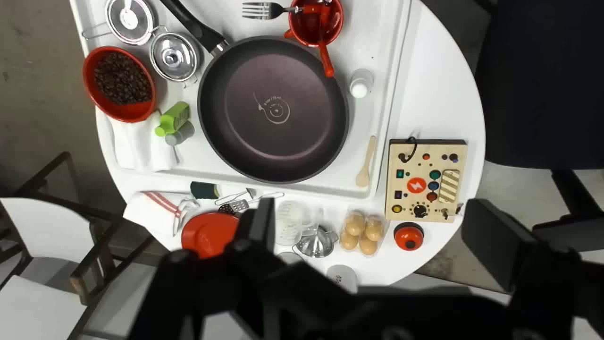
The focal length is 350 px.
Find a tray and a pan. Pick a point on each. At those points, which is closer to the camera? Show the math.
Tray: pixel (365, 47), depth ≈ 64.7 cm
Pan: pixel (273, 106), depth ≈ 74.0 cm
Depths: 64.7 < 74.0
Answer: tray
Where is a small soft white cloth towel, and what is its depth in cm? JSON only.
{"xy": [145, 155], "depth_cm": 84.6}
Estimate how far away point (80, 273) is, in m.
1.380
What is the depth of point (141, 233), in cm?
217.9
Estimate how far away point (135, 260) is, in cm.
212.0
